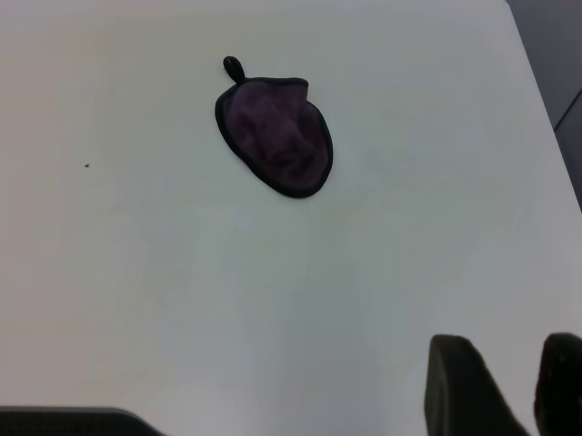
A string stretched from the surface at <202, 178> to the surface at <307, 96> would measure seventeen centimetres.
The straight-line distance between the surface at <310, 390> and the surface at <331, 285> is ten centimetres.
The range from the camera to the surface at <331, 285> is fifty-three centimetres.
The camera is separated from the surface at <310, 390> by forty-seven centimetres.
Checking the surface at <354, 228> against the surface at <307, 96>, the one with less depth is the surface at <354, 228>.
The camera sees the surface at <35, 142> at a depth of fifty-nine centimetres.
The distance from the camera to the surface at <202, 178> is fifty-eight centimetres.
